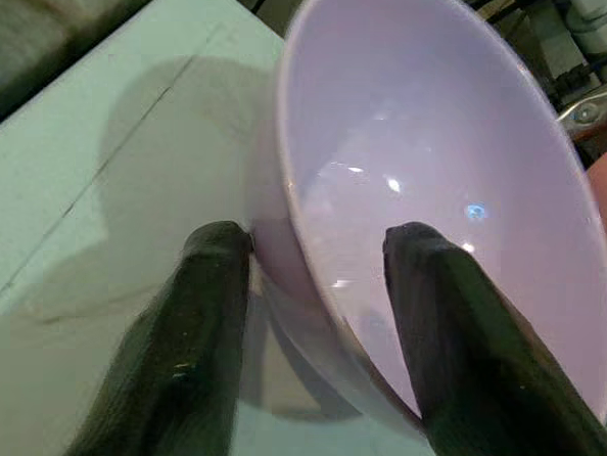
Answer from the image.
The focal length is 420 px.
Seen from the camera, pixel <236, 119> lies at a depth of sixteen centimetres.
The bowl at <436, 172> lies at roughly seventeen centimetres from the camera.
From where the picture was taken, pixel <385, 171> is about seventeen centimetres away.
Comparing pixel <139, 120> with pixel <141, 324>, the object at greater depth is pixel <139, 120>.
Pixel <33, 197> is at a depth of ten centimetres.
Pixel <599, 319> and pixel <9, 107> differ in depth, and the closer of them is pixel <9, 107>.
